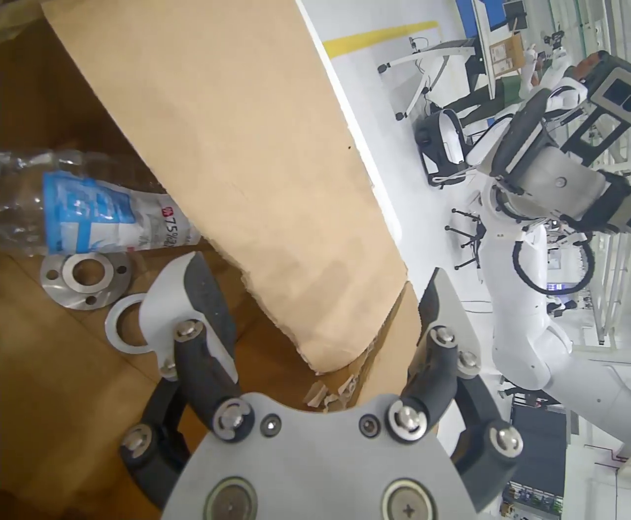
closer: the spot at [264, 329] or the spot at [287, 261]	the spot at [287, 261]
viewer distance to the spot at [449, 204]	2954 mm
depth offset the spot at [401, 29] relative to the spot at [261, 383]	2110 mm
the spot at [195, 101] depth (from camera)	98 mm
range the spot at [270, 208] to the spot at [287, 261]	30 mm
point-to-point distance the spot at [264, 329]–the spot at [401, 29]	3337 mm
